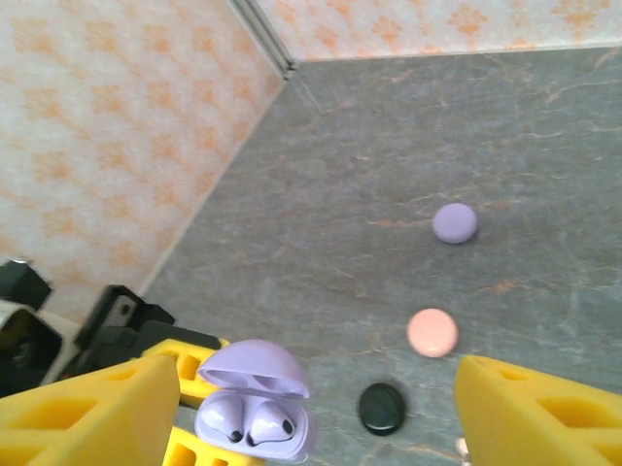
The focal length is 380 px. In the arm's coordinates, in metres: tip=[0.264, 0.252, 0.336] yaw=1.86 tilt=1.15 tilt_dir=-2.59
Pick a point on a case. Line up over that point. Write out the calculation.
Case: pixel (256, 413)
Where the gripper would land: (503, 463)
Error right in the image ≈ -0.051 m
Error up in the image ≈ 0.002 m
Image right, in the arm's axes = (cos(yaw), sin(yaw)) = (cos(1.86), sin(1.86)) = (-0.285, 0.958)
Image up, in the arm's axes = (-sin(yaw), cos(yaw)) = (-0.958, -0.285)
Move = error right * image right + error up * image up = -0.051 * (-0.285, 0.958) + 0.002 * (-0.958, -0.285) = (0.013, -0.049) m
Goal = tip + move = (0.264, 0.252) + (0.013, -0.049) = (0.277, 0.203) m
Distance to move = sqrt(0.013^2 + (-0.049)^2) = 0.051 m
Lined up before moving (within 0.02 m)? 0.051 >= 0.02, so no
